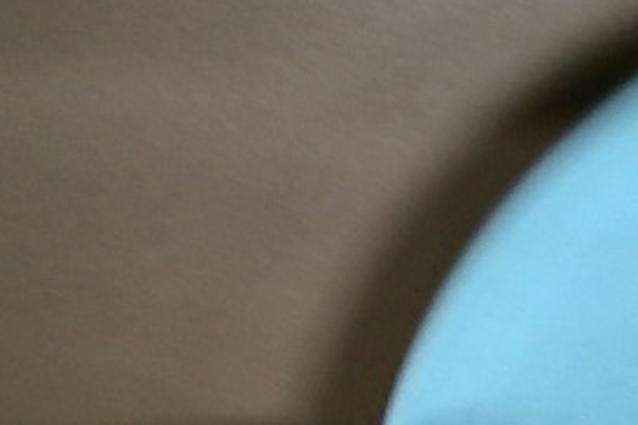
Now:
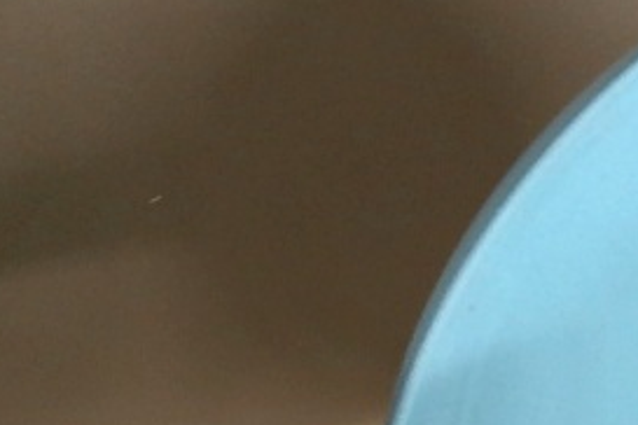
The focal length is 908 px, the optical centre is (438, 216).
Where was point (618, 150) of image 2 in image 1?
moved
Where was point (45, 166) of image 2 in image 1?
out of view
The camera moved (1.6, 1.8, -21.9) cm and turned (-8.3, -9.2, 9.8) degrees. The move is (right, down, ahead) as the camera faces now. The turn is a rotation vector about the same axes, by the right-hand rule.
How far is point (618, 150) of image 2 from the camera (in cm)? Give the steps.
Same point in image 1: it moved, so can't triangulate
Depth ≈ 15.5 cm
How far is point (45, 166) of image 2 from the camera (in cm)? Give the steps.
Same point in image 1: out of view, so can't triangulate
Depth ≈ 33.3 cm
